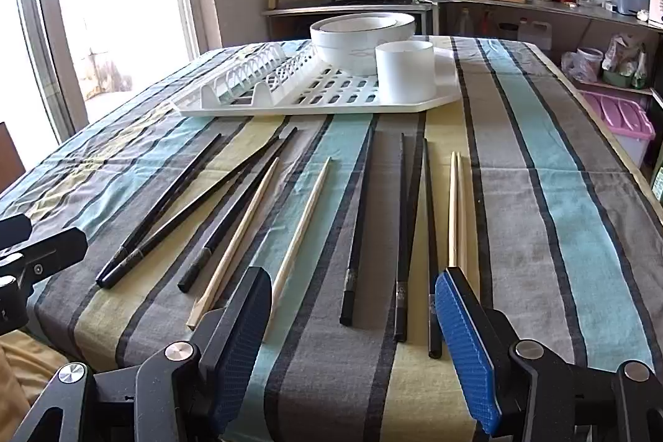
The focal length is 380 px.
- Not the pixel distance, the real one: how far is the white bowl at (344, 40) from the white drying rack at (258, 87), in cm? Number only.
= 13.2
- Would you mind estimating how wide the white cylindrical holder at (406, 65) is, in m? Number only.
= 0.065
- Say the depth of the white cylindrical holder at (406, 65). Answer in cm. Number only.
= 39.9
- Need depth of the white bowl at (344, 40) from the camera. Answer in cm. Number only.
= 48.2
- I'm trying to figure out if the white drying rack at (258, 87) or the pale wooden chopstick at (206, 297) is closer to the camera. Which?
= pale wooden chopstick
